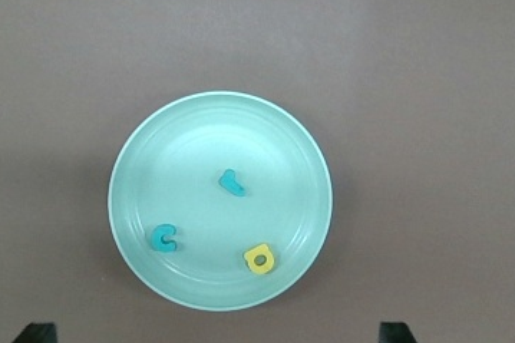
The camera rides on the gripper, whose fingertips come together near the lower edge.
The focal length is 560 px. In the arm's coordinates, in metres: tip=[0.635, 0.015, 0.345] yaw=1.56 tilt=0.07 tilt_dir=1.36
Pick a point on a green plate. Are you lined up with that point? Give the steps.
Green plate: pixel (223, 168)
Going straight down, the gripper lands at: (218, 155)
Error right in the image ≈ 0.004 m
Error up in the image ≈ -0.012 m
Image right, in the arm's axes = (cos(yaw), sin(yaw)) = (cos(1.56), sin(1.56)) = (0.011, 1.000)
Image up, in the arm's axes = (-sin(yaw), cos(yaw)) = (-1.000, 0.011)
Move = error right × image right + error up × image up = 0.004 × (0.011, 1.000) + (-0.012) × (-1.000, 0.011) = (0.012, 0.004) m
Target = tip + move = (0.635, 0.015) + (0.012, 0.004) = (0.647, 0.019) m
Length of the move = √(0.012² + 0.004²) = 0.013 m
Lined up (within 0.02 m)? 0.013 < 0.02, so yes
